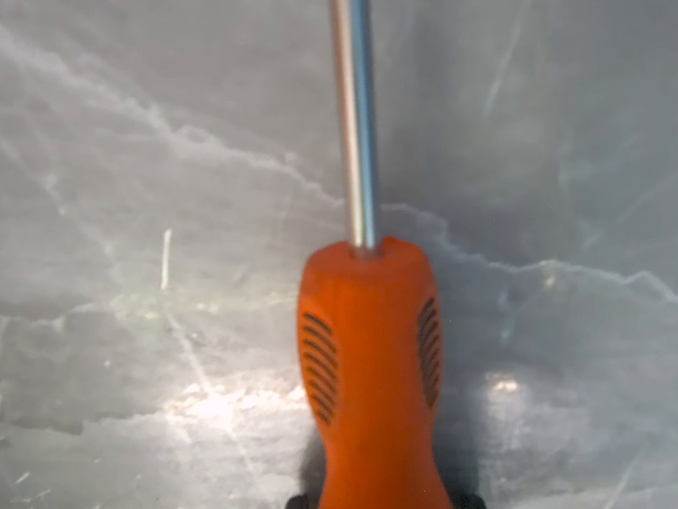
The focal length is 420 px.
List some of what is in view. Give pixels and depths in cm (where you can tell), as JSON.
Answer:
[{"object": "grey shaft", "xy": [357, 85]}, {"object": "screwdriver", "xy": [372, 373]}, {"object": "orange handle", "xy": [377, 470]}, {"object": "table", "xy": [84, 243], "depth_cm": 8.6}]

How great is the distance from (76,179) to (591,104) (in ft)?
0.287

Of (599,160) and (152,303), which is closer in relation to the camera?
(599,160)

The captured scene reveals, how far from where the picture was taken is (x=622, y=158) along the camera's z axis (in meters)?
0.062

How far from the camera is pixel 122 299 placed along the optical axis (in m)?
0.089

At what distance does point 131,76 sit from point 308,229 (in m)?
0.035

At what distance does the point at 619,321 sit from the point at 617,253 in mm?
13

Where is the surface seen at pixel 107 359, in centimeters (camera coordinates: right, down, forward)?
(-4.7, 2.1, 9.4)

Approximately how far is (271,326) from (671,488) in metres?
0.094

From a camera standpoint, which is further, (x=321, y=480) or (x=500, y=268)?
(x=321, y=480)

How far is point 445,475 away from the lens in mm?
88

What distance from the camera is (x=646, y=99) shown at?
5.9 centimetres

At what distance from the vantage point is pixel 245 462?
97 mm

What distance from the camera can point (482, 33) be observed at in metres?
0.062

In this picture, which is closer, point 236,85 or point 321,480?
point 236,85

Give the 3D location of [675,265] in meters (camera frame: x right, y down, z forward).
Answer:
(0.060, 0.002, 0.065)

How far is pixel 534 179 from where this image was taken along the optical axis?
66mm

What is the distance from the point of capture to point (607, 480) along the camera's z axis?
0.081 m
